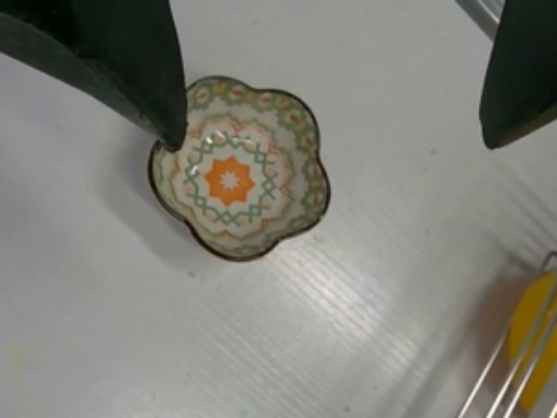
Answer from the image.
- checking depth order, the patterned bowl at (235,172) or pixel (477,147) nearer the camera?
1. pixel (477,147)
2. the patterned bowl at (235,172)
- 2
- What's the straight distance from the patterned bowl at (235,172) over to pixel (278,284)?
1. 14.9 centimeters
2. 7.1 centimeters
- 2
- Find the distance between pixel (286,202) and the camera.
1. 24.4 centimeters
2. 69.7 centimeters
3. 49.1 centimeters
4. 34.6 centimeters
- 4
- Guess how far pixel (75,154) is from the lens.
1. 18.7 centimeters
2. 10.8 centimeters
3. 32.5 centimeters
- 3
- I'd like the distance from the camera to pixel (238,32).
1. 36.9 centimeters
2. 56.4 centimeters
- 1
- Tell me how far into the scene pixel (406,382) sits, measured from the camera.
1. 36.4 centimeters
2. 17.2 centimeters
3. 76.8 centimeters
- 1
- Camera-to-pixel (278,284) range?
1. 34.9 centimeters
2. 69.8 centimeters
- 1
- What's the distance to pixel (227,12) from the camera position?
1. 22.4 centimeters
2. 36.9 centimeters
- 2
